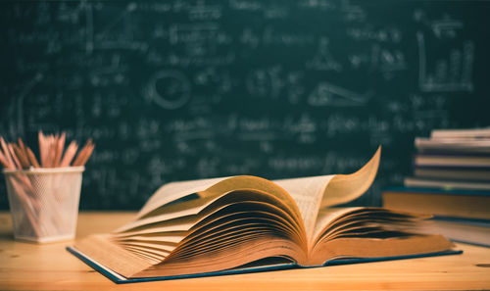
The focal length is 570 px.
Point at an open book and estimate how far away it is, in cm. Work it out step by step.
Position in the image: (254, 228)
Opposite edges: (69, 249), (424, 217)
Size in the image = √((424 − 69)² + (249 − 217)²) = 356 px
Physical size ≈ 33.0 cm
Distance from the camera = focal length × physical size ÷ size in the image = 570 × 33.0 ÷ 356 = 52.8 cm
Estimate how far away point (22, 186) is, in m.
0.634
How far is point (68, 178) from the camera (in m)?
0.648
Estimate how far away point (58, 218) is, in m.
0.644
